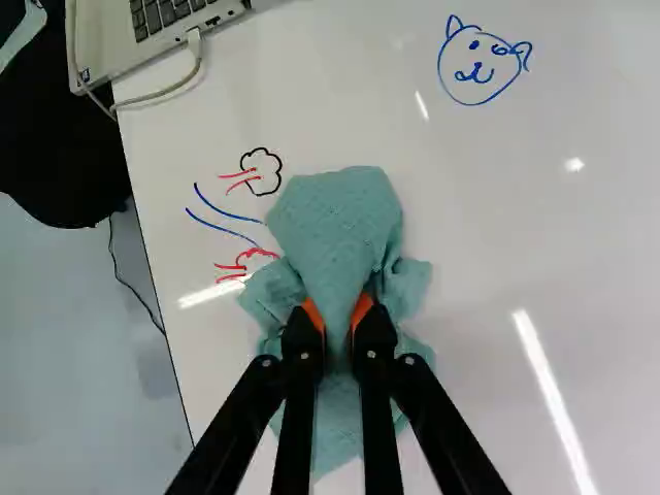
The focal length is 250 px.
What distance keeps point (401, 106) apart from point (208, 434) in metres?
0.27

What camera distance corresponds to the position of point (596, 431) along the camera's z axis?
0.18 metres

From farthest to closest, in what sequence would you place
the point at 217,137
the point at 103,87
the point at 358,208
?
1. the point at 103,87
2. the point at 217,137
3. the point at 358,208

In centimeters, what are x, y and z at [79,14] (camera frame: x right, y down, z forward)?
(-31.9, -29.8, 27.6)

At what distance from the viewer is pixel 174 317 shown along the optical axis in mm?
233

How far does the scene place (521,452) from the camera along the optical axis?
0.18 metres

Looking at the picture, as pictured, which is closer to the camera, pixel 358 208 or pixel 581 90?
pixel 358 208

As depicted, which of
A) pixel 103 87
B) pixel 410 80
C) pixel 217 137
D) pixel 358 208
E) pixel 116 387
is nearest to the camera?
pixel 358 208

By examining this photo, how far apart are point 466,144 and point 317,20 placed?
198 mm

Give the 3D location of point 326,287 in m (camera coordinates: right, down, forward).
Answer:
(-0.007, 0.017, 0.144)

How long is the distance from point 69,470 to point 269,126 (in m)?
1.85

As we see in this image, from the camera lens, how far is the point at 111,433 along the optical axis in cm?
106.9

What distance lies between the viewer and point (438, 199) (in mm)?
212

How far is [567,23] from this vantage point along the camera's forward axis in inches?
8.31

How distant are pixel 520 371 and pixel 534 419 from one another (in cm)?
3.6

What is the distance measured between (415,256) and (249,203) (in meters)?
0.16

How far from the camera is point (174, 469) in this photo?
3.354 ft

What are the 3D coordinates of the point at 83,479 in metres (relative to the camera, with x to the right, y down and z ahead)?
(-1.187, 1.027, 1.061)

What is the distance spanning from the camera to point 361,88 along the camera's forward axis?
231mm

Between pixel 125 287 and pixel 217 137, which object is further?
pixel 125 287

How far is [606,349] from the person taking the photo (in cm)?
18.2

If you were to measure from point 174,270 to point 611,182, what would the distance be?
390 millimetres

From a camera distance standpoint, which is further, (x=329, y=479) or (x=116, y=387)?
(x=116, y=387)
